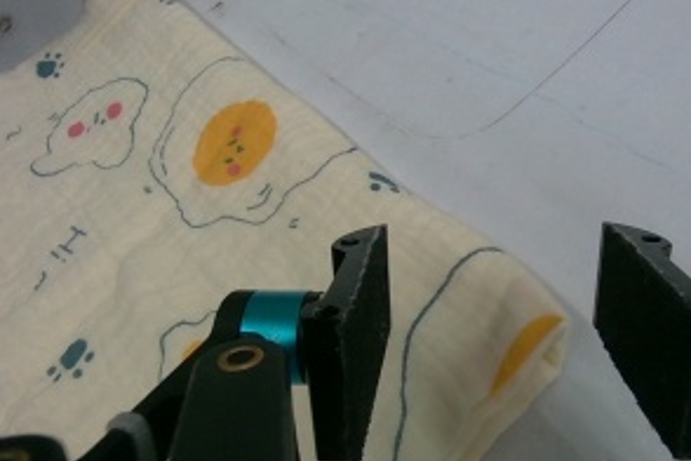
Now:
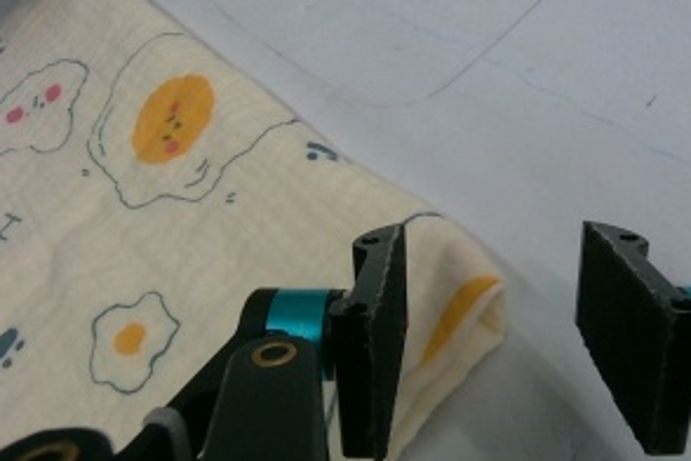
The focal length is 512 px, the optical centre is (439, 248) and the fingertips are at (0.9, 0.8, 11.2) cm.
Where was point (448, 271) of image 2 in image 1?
[512, 306]
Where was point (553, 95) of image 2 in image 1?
[605, 134]
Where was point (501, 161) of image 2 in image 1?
[556, 198]
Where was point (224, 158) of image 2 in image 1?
[287, 184]
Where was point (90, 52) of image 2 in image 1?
[150, 72]
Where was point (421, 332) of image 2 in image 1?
[488, 364]
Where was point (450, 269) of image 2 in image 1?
[514, 304]
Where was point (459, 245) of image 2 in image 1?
[522, 282]
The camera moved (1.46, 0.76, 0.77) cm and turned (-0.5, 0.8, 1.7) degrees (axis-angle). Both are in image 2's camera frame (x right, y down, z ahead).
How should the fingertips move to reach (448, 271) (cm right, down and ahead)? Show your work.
Same point in image 1: (512, 306)
Lens distortion: small
With the camera's turn undone = (512, 306) rotated by (0.5, -0.8, -1.7) degrees = (506, 299)
Shift in x = 506 − 448 = 58 px
Pixels from centre = 506 − 439 = 67 px
Depth = (focal length × move right − pixels from centre × move ahead) ÷ shift = (512 × 1.46 − 67 × 0.77) ÷ 58 = (747.52 − 51.59) ÷ 58 = 695.93 ÷ 58 = 12.0 cm
Right of the camera = (x − centre x) × depth ÷ focal length = (448 − 439) × 12.0 ÷ 512 = 0.2 cm
Down from the camera = (y − centre y) × depth ÷ focal length = (271 − 248) × 12.0 ÷ 512 = 0.5 cm
Offset = (right, down, depth) − fingertips = (0.2, 0.5, 12.0) − (0.9, 0.8, 11.2) = (-0.7, -0.3, 0.8) cm
Is that point where the fingertips would close? maybe
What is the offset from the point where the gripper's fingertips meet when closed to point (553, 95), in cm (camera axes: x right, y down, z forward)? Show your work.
Same point in image 1: (605, 134)
Lens distortion: small
With the camera's turn undone = (605, 134) rotated by (0.5, -0.8, -1.7) degrees = (594, 125)
Shift in x = 594 − 553 = 41 px
Pixels from centre = 594 − 439 = 155 px
Depth = (focal length × move right − pixels from centre × move ahead) ÷ shift = (512 × 1.46 − 155 × 0.77) ÷ 41 = (747.52 − 119.35) ÷ 41 = 628.17 ÷ 41 = 15.3 cm
Right of the camera = (x − centre x) × depth ÷ focal length = (553 − 439) × 15.3 ÷ 512 = 3.4 cm
Down from the camera = (y − centre y) × depth ÷ focal length = (95 − 248) × 15.3 ÷ 512 = -4.6 cm
Offset = (right, down, depth) − fingertips = (3.4, -4.6, 15.3) − (0.9, 0.8, 11.2) = (2.5, -5.4, 4.1) cm
Is that point where the fingertips would close? no
